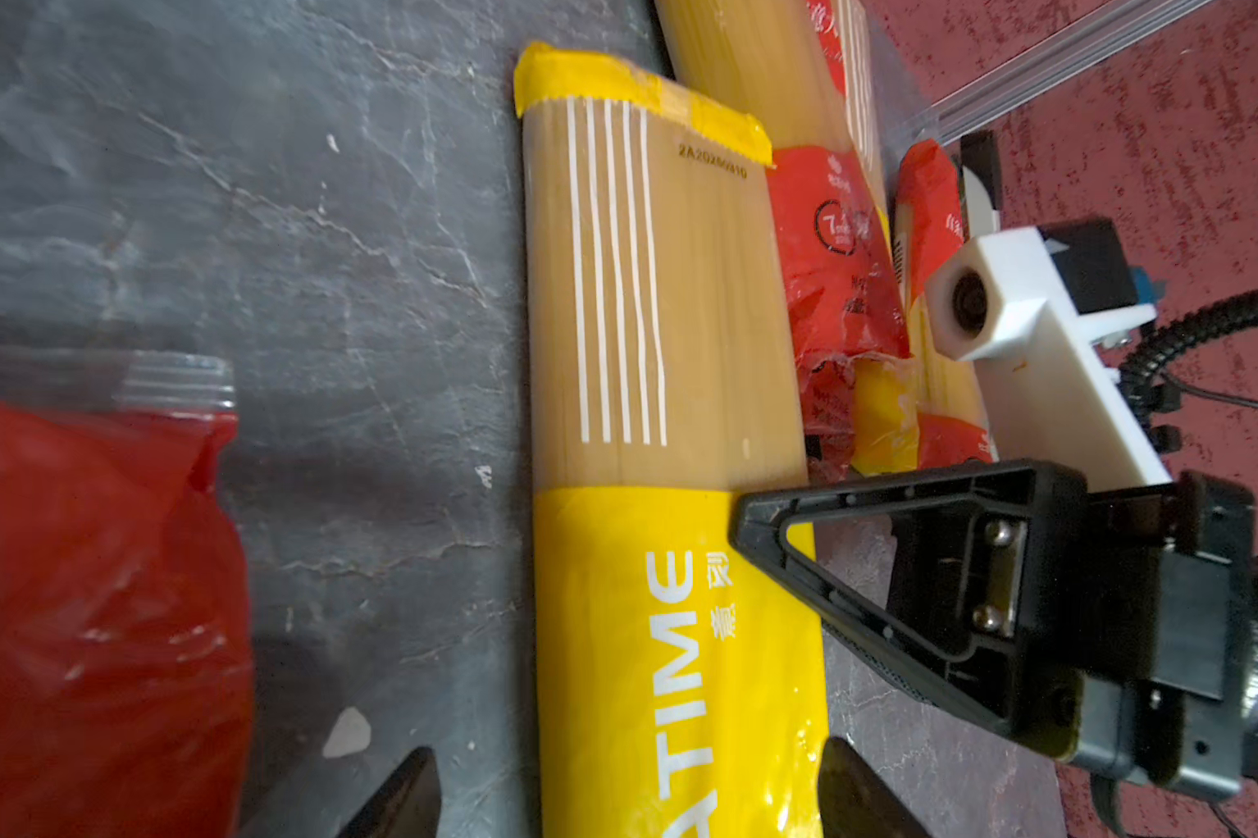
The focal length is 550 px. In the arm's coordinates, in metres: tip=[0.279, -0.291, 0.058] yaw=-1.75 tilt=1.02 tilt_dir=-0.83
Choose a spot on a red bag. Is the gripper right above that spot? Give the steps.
Red bag: pixel (53, 659)
Going straight down, the gripper lands at: (472, 739)
Gap right in the image: about -0.073 m
Gap up in the image: about 0.020 m
Image right, in the arm's axes = (cos(yaw), sin(yaw)) = (cos(-1.75), sin(-1.75)) = (-0.178, -0.984)
Image up, in the arm's axes = (-sin(yaw), cos(yaw)) = (0.984, -0.178)
Move = gap right * image right + gap up * image up = -0.073 * (-0.178, -0.984) + 0.020 * (0.984, -0.178) = (0.033, 0.068) m
New position = tip + move = (0.279, -0.291) + (0.033, 0.068) = (0.312, -0.223) m
Distance to move = sqrt(0.033^2 + 0.068^2) = 0.076 m
Lined up (within 0.02 m)? 0.076 >= 0.02, so no
